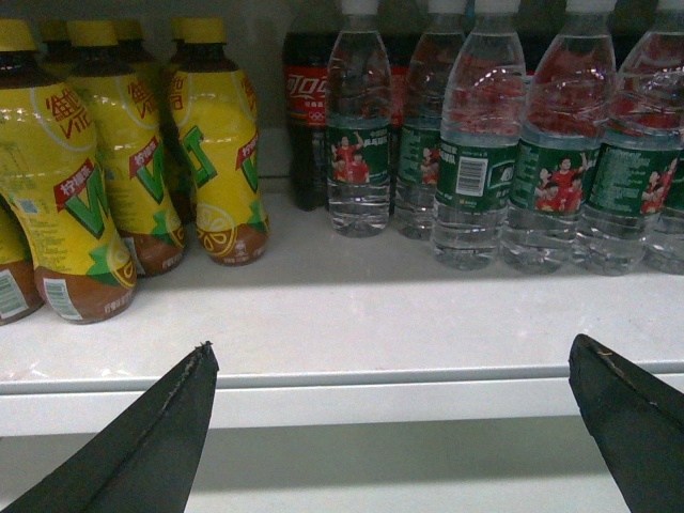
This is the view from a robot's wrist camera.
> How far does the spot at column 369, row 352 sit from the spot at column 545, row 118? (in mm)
roughly 219 millimeters
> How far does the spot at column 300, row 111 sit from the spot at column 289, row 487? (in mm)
roughly 400 millimeters
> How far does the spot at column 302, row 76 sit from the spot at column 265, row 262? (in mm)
roughly 187 millimeters
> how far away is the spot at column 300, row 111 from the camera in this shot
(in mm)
It's roughly 439 millimeters from the lens.
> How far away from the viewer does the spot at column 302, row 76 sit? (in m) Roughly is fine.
It's roughly 0.42 meters from the lens.
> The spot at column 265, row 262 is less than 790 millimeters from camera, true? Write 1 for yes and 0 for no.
1
